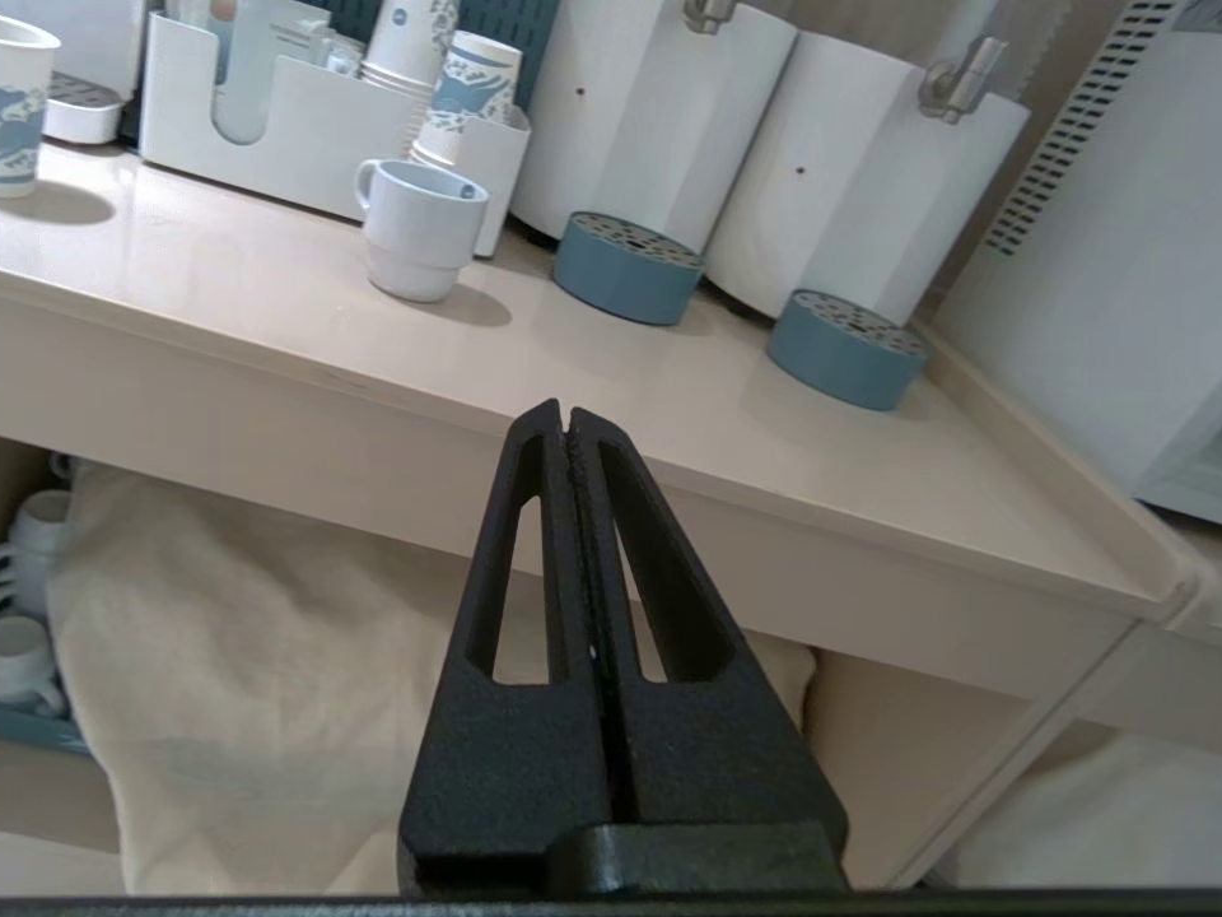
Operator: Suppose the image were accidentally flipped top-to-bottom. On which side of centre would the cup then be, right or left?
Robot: left
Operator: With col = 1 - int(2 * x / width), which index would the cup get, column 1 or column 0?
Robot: column 1
